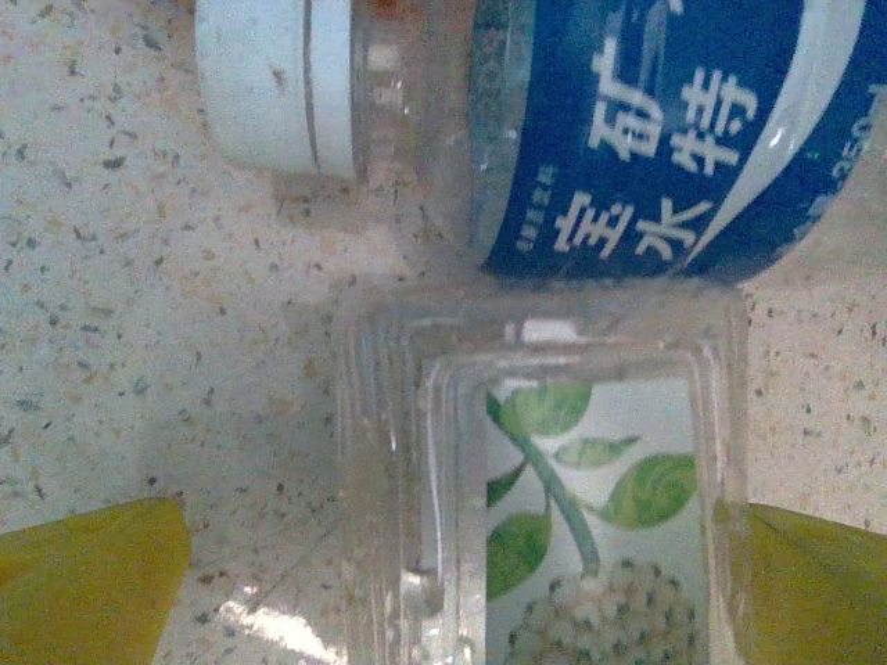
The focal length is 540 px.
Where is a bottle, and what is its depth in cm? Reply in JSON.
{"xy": [602, 137], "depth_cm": 6.5}
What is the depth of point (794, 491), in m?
0.13
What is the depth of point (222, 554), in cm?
11.1
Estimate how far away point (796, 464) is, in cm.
13.1
